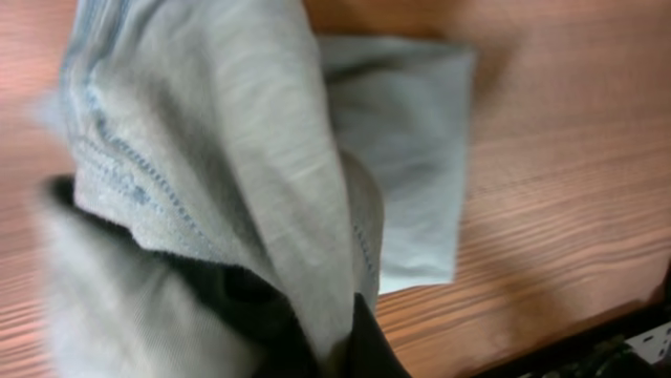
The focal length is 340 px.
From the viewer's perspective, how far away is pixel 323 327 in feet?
0.24

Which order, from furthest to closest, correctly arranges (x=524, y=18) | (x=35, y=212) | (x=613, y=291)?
1. (x=613, y=291)
2. (x=524, y=18)
3. (x=35, y=212)

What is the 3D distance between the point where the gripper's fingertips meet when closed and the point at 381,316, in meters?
0.22

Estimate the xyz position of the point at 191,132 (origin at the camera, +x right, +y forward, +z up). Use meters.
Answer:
(-0.066, 0.154, 0.026)

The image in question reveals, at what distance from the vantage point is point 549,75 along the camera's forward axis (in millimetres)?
255

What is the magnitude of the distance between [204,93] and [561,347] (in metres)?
0.47

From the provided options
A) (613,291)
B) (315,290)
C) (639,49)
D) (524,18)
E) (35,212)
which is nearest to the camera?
(315,290)

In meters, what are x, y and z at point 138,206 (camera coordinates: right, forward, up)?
(-0.092, 0.157, -0.007)

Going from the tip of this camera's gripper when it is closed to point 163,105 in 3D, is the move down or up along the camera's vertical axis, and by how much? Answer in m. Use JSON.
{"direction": "up", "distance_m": 0.073}

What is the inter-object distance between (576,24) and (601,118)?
87 mm

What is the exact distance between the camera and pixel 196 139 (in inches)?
6.01

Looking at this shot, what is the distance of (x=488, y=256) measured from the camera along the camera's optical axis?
12.11 inches

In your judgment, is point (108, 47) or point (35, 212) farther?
point (35, 212)

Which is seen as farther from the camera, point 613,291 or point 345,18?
point 613,291

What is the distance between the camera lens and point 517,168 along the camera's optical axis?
279 mm

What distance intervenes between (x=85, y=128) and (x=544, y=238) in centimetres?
36.5

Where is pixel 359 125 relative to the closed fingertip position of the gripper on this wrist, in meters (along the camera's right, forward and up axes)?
(0.015, 0.113, 0.073)

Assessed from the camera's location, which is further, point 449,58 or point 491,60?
point 491,60

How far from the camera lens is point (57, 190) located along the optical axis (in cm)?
18.6

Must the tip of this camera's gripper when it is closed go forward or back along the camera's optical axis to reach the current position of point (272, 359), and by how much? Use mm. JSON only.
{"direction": "back", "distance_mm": 35}

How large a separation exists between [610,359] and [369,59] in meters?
0.43

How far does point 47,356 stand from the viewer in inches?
8.71

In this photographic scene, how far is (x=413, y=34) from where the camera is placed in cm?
21.5

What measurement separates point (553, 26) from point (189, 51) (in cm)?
24.5

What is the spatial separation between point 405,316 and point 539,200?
158 millimetres

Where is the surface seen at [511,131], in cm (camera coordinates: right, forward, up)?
(13.6, 26.4, 4.6)

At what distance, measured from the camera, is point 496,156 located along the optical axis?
269 millimetres
